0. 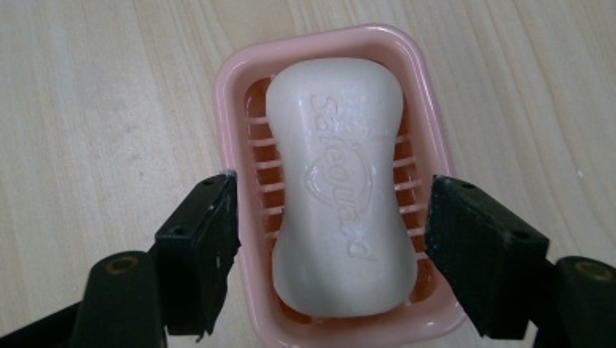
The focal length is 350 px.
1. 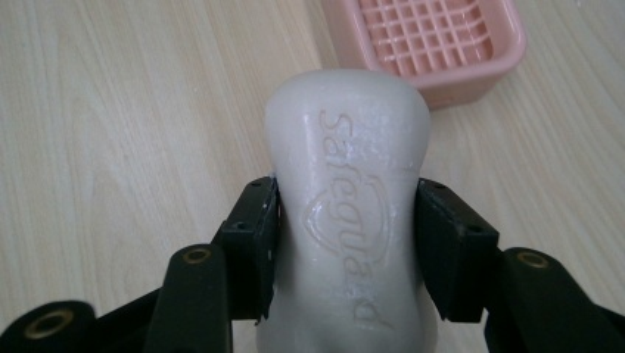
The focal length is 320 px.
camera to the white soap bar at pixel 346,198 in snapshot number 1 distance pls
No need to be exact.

3 in

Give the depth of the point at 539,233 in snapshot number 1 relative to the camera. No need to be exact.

7 in

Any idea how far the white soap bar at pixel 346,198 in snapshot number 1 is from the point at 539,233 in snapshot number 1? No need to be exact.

6 in

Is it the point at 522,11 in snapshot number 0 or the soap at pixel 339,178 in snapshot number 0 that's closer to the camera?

the soap at pixel 339,178 in snapshot number 0

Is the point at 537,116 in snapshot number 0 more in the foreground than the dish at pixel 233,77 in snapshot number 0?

no

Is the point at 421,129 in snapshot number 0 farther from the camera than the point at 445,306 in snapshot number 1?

yes

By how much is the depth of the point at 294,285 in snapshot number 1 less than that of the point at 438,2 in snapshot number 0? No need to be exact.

4 in

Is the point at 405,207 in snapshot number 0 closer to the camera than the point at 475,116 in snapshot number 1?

yes

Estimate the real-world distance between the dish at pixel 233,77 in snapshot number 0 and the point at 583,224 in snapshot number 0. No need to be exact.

7 in

